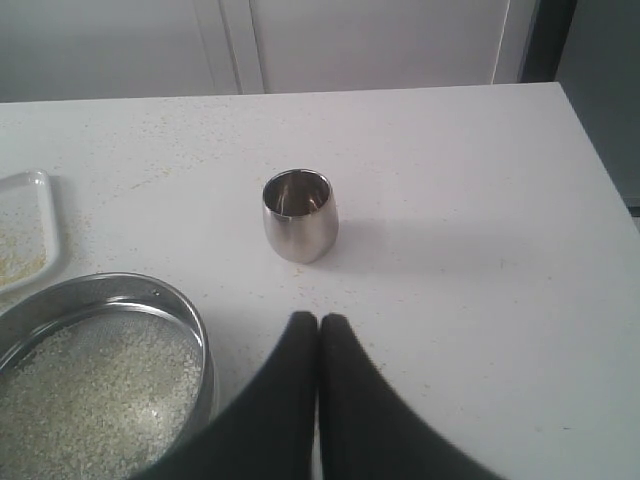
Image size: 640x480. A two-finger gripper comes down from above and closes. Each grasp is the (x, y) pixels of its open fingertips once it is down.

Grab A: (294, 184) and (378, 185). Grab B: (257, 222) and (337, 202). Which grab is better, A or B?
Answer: B

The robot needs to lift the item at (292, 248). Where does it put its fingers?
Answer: [[254, 222], [344, 207]]

